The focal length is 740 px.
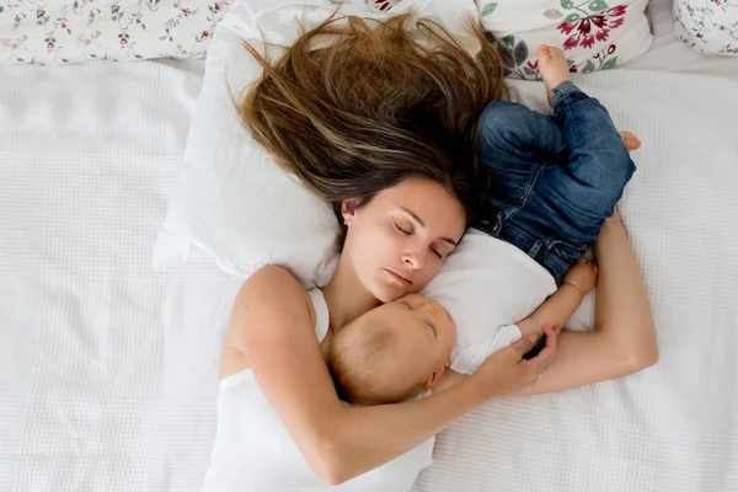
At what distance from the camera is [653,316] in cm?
159

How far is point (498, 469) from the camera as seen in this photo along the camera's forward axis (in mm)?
1560

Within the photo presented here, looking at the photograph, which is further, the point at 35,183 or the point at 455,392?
the point at 35,183

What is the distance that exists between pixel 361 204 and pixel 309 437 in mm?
476

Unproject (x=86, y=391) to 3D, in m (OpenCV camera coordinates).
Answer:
(-0.63, 0.33, 1.67)

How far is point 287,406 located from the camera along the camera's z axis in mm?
1358

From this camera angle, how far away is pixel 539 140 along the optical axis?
156 cm

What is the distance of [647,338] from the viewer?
153 centimetres

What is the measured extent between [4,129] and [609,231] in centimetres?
145

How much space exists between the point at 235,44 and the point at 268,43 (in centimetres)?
8

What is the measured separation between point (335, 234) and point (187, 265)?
0.36 metres

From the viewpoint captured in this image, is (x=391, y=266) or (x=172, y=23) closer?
(x=391, y=266)

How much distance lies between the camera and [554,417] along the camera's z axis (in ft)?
5.15

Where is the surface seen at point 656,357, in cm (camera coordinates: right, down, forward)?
(59, 23, 154)

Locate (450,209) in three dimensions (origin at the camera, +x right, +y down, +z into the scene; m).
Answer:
(0.16, -0.07, 1.49)

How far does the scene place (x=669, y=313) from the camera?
1.59 metres

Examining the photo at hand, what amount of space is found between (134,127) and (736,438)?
152cm

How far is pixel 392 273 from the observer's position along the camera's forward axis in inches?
57.2

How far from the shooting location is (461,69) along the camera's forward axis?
1.64 m

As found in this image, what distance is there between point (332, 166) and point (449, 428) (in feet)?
1.99

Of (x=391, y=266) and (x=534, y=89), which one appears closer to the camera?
(x=391, y=266)
